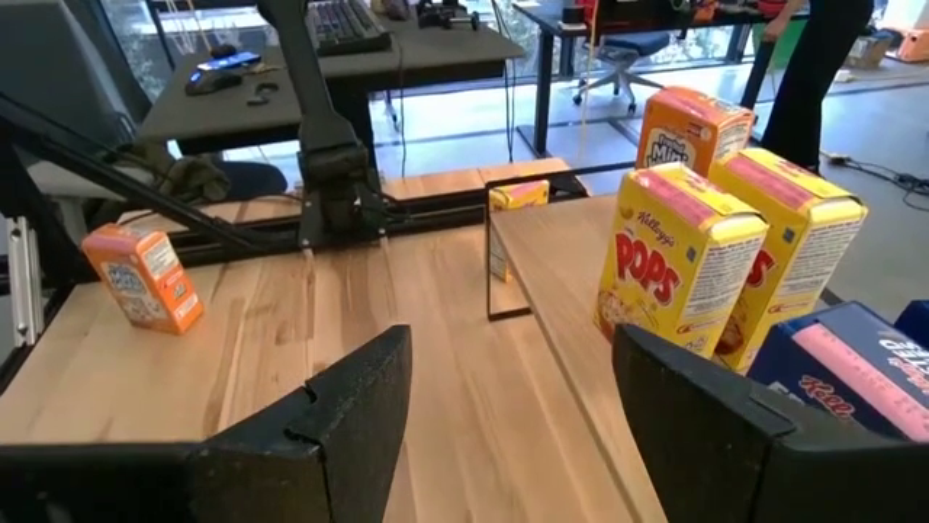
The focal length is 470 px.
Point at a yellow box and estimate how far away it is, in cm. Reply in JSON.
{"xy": [688, 233], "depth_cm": 23.9}
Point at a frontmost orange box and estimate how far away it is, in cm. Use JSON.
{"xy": [131, 253], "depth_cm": 48.1}
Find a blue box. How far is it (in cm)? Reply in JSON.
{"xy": [836, 361], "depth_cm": 16.4}
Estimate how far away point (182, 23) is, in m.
2.810
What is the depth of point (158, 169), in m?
1.211
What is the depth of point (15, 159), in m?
0.533
